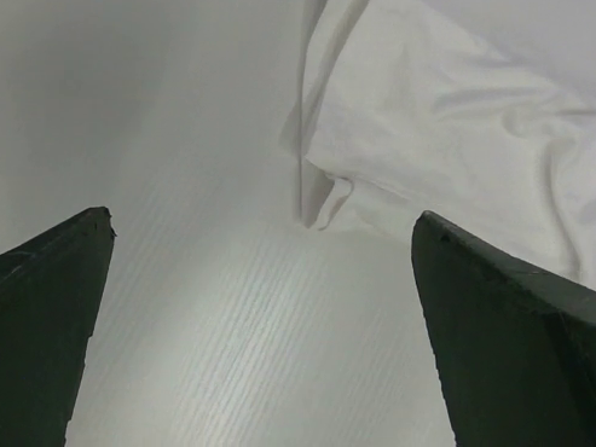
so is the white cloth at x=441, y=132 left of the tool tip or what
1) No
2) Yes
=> 1
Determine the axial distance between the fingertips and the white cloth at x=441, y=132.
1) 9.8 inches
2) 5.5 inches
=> 2
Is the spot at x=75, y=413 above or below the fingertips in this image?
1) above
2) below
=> 2
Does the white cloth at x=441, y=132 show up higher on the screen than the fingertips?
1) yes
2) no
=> 1
